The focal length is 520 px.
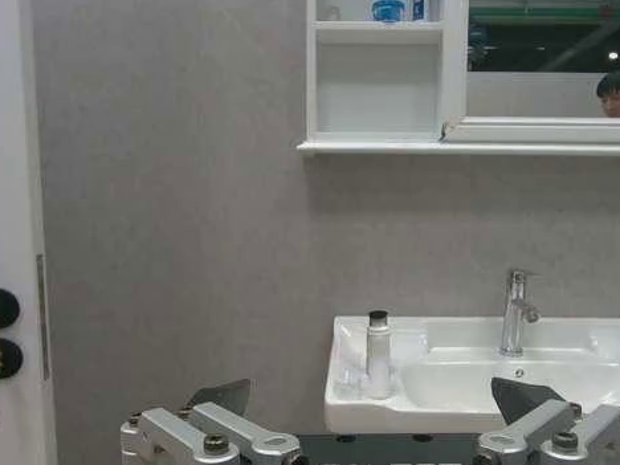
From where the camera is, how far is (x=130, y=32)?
0.947 meters

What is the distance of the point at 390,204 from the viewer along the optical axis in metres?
0.938

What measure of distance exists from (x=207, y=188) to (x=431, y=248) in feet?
1.363

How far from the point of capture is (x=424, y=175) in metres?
0.932

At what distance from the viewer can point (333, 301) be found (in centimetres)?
95.1

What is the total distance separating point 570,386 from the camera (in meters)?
0.858

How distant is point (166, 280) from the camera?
96.4cm

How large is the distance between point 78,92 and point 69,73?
0.114 ft

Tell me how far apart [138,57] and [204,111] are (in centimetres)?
14.5

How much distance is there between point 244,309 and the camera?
0.959 m

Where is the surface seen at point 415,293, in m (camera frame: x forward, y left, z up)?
(0.941, -0.193, -0.112)

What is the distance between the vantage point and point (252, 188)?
3.119 feet

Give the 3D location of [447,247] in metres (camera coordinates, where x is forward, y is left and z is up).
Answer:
(0.933, -0.248, -0.027)

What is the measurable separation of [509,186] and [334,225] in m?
0.321

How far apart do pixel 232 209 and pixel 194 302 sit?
183mm

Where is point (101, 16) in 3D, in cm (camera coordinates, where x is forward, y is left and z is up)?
(95.4, 35.9, 37.2)

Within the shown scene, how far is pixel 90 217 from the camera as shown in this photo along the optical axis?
3.175ft

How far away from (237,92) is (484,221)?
0.493 meters
